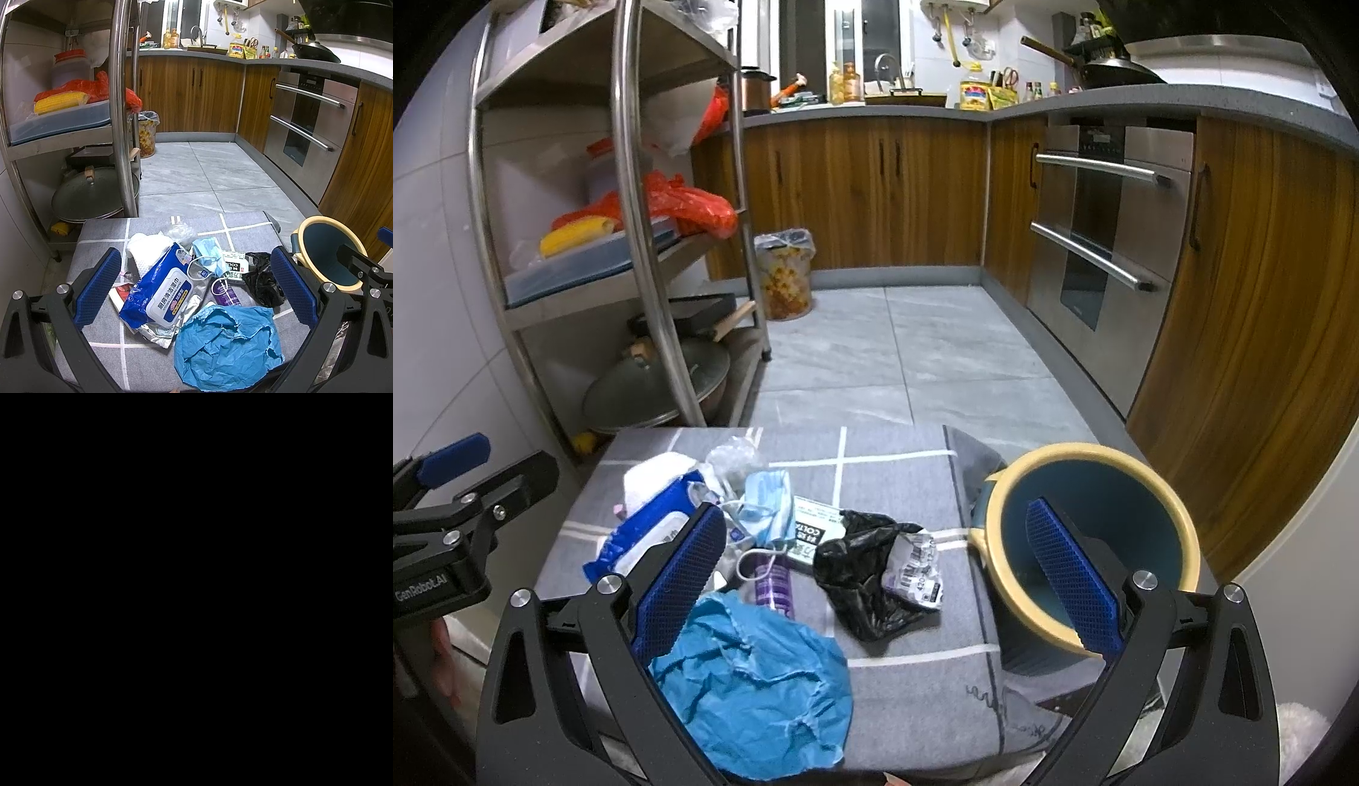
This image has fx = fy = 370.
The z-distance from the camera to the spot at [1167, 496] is thirty-three centimetres.
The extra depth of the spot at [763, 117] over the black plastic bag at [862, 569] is eighty-two centimetres.
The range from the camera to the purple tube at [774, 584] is twenty-nine centimetres.
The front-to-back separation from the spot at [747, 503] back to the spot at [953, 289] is one hundred twenty-three centimetres.
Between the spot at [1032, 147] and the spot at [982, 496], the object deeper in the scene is the spot at [1032, 147].
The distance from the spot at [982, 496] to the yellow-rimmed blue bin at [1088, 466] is sixteen centimetres.
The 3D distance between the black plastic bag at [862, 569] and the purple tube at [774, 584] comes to nine centimetres.
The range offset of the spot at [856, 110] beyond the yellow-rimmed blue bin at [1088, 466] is seventy centimetres.
